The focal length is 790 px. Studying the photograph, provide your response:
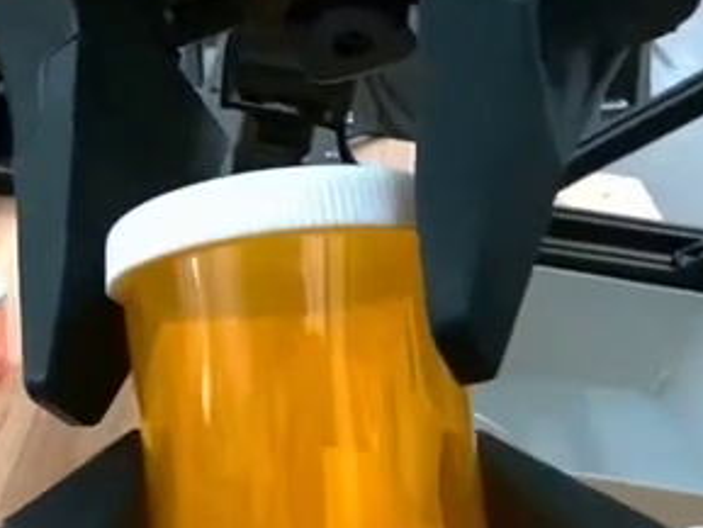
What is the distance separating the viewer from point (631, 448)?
0.49 metres

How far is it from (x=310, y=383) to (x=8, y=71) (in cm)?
6.3

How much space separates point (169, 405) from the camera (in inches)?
3.28

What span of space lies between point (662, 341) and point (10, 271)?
1.378 feet

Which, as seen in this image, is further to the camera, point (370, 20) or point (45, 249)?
point (370, 20)

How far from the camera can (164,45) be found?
141mm

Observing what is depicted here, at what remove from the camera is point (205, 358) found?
0.267ft

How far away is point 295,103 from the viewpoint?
54.7 cm

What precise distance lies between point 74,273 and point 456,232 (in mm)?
45

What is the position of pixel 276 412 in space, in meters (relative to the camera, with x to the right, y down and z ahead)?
(-0.008, 0.015, 0.079)

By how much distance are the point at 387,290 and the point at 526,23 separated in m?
0.03

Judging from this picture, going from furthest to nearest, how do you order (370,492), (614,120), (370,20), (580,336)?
(614,120) > (580,336) > (370,20) > (370,492)

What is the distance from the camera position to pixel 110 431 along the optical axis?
41.3cm

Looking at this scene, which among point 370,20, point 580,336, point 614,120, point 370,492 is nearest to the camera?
point 370,492

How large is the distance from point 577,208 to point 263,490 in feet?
2.23

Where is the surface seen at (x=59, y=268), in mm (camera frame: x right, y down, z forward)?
(-34, 0, 90)

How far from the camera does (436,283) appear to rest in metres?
0.08

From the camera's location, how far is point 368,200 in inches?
3.40

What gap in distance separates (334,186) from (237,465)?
0.102 feet

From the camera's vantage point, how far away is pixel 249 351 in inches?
3.15

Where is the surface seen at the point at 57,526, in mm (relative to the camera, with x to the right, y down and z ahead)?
(-28, 25, 69)

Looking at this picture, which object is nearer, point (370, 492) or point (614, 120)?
point (370, 492)
